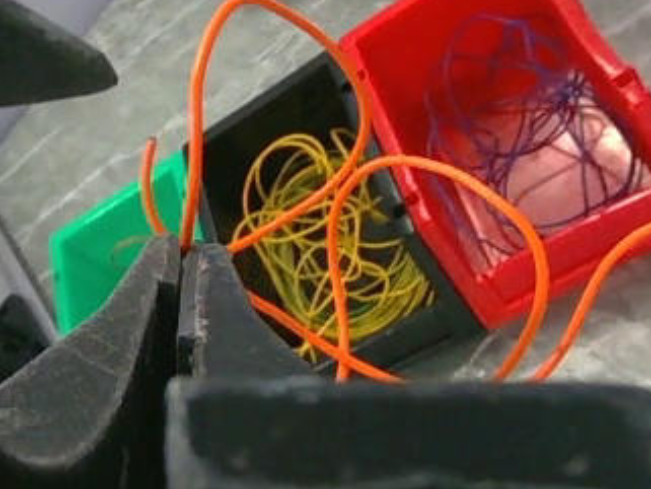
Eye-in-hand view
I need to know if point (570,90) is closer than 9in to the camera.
No.
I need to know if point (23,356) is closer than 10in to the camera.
No.
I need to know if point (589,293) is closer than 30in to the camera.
Yes.
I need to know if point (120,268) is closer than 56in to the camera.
Yes.
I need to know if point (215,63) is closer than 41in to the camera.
Yes.
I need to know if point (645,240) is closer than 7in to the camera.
No.
